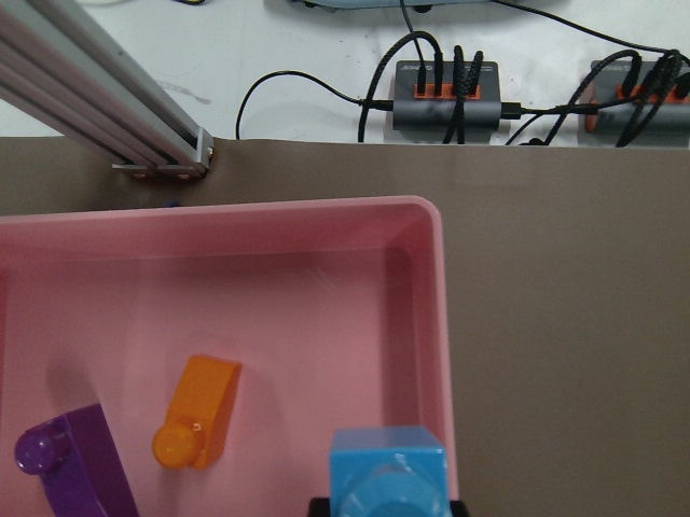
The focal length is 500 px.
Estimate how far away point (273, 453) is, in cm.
33.8
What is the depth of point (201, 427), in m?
0.306
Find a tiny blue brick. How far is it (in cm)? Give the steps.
Location: (388, 469)
Opposite edges: (330, 471), (446, 471)
Apparent span = 446 - 330 = 116 px
Actual span: about 3.4 cm
Distance = focal length * actual span / apparent span = 500 * 3.4 / 116 = 14.7 cm
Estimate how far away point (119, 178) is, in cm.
37.7
